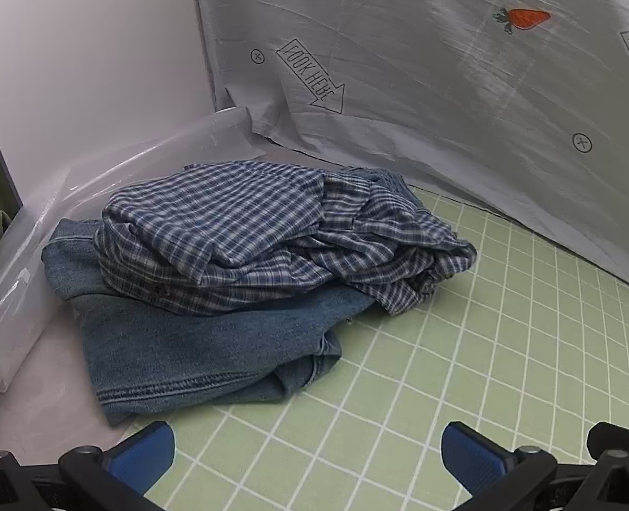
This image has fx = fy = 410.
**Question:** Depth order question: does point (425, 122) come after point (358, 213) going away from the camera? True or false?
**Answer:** true

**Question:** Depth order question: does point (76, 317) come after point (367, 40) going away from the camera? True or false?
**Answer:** false

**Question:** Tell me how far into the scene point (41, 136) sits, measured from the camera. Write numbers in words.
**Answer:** thirty-nine centimetres

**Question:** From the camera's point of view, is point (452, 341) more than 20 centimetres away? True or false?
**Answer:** true

